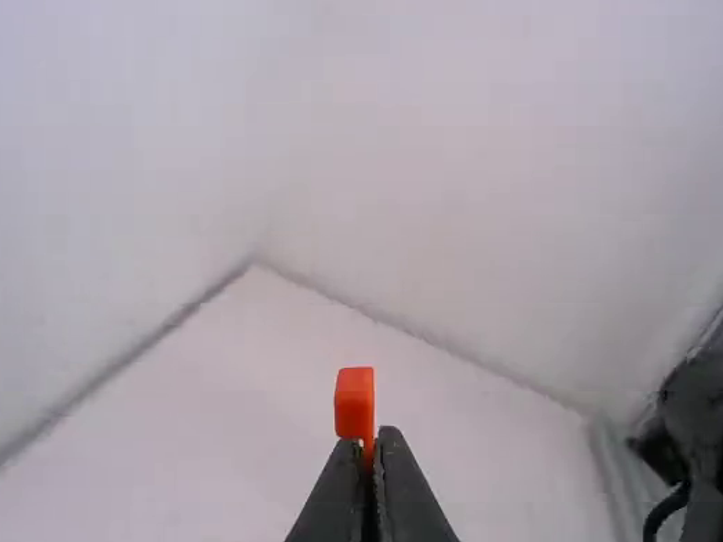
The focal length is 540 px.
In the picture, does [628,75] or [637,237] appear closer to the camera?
[628,75]

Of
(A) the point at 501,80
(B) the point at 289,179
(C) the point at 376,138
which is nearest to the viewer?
(A) the point at 501,80

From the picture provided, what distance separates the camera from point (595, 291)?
36.51 inches

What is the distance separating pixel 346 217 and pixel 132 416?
51.8cm

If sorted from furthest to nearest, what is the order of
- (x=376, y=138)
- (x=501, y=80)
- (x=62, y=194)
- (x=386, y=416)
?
(x=376, y=138) > (x=501, y=80) > (x=386, y=416) > (x=62, y=194)

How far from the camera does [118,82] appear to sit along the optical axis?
0.467 metres

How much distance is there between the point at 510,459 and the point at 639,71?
615 millimetres

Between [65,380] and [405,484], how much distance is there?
0.610m

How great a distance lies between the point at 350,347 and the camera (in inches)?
35.64

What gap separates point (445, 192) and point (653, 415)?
0.527 metres

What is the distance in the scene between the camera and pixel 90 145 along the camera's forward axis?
0.467 meters

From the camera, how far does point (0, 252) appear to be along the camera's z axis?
1.368ft

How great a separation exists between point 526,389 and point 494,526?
0.386 m

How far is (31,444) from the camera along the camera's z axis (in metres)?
0.529

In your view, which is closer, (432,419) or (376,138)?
(432,419)

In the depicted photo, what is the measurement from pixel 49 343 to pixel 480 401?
0.651 m

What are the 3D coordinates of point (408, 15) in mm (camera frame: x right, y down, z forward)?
(75, -407, 850)

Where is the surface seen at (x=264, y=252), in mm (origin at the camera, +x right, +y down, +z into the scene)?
(-187, -36, 1050)

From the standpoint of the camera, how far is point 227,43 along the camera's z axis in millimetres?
618

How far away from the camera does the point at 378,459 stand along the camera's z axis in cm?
8.3

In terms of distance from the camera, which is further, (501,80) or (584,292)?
(584,292)

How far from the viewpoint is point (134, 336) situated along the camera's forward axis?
27.49 inches

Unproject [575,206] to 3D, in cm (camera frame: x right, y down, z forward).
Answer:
(35.6, -10.7, 89.0)
